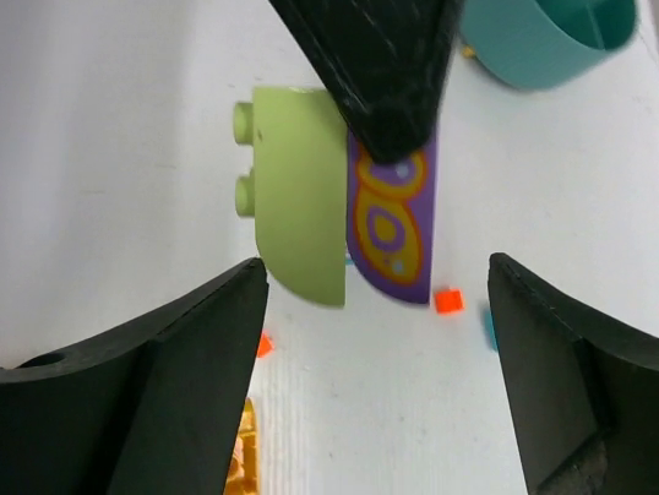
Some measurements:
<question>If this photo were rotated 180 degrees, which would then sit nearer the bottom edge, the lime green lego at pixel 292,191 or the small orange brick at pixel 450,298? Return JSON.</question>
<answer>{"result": "the lime green lego"}</answer>
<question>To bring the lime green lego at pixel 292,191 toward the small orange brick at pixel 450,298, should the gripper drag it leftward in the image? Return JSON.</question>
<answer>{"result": "no"}</answer>
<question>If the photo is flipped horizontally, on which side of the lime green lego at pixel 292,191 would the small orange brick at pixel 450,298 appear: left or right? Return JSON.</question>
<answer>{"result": "left"}</answer>
